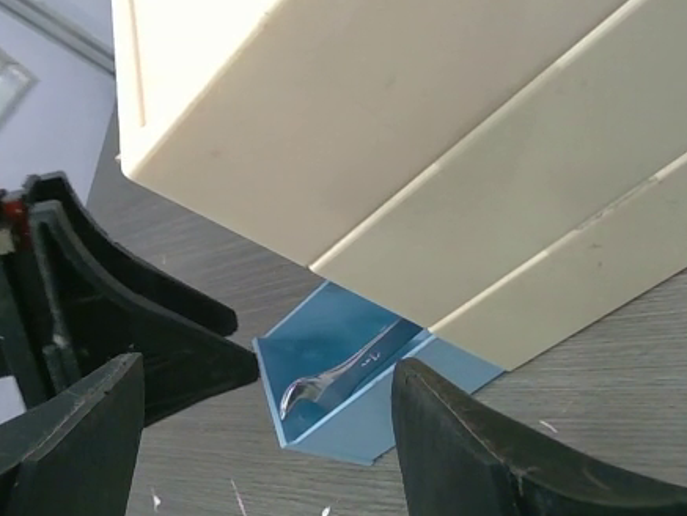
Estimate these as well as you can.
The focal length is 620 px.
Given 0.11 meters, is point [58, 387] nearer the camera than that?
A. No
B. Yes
A.
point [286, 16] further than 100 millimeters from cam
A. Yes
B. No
A.
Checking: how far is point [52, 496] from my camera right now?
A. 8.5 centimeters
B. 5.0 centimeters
A.
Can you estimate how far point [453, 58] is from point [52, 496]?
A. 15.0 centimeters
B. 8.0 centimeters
A.
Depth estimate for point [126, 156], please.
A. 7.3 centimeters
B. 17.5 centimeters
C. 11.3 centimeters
B.
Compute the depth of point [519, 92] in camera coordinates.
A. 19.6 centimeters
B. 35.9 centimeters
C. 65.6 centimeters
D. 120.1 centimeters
A.
